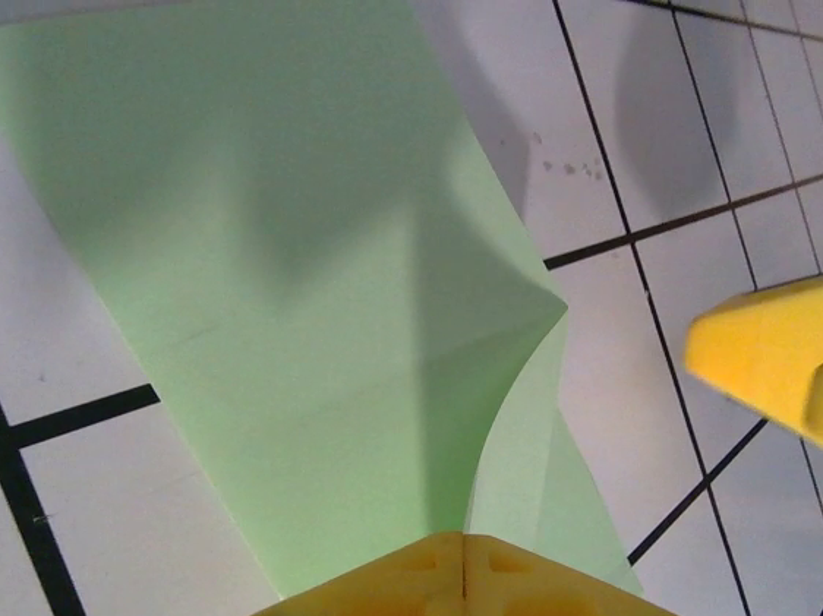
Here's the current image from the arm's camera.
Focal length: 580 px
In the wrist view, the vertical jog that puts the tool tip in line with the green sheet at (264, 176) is 0.051 metres up.
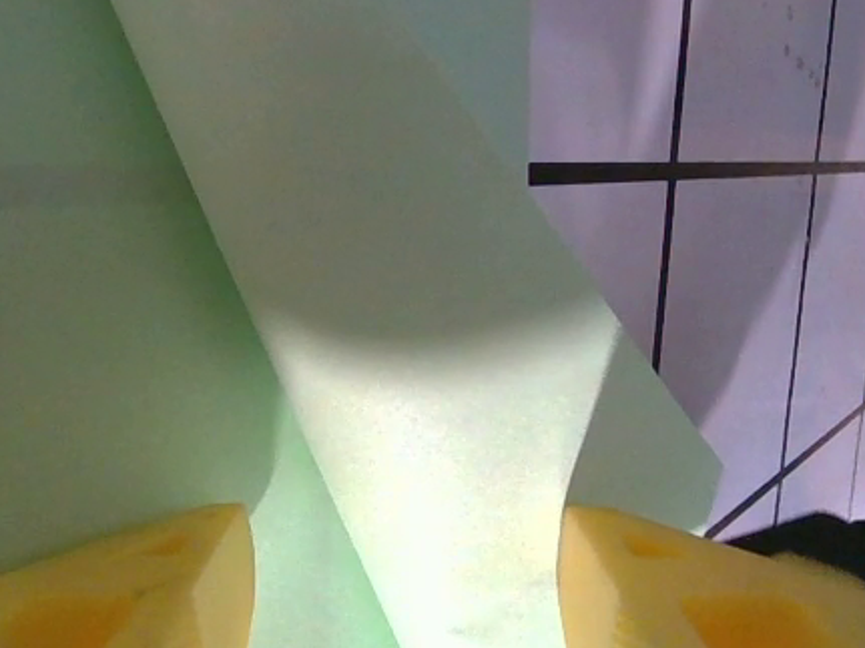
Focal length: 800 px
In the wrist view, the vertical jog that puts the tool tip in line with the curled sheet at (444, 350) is 0.023 metres up.
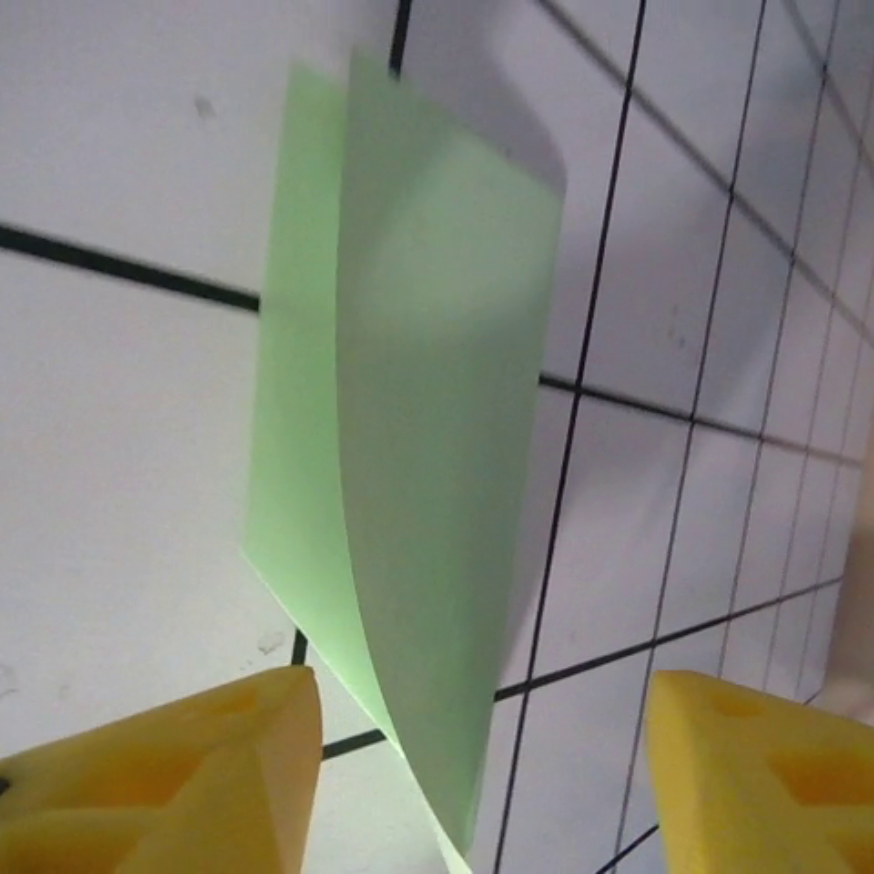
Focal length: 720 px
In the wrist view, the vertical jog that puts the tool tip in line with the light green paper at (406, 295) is 0.028 metres up.
